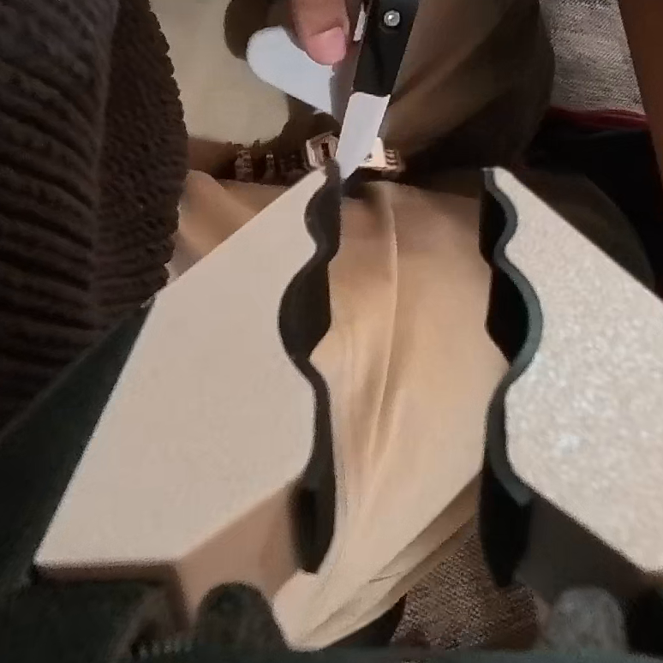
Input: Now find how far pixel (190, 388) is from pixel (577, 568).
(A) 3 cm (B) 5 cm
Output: (B)
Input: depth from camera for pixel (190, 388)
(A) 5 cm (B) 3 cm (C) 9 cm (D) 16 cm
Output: (C)
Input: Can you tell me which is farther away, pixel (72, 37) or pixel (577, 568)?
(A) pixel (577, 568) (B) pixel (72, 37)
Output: (B)
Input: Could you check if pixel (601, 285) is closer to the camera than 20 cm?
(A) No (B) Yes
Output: (B)
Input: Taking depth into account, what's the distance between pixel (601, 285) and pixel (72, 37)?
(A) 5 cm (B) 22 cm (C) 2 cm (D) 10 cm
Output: (D)
